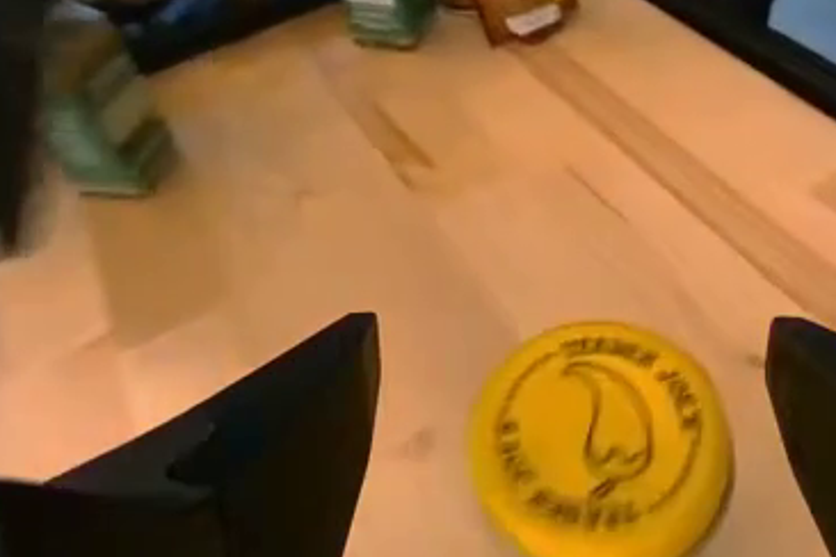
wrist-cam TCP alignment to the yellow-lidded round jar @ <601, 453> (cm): right by 1.0, then down by 2.8
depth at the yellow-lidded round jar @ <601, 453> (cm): 13.1
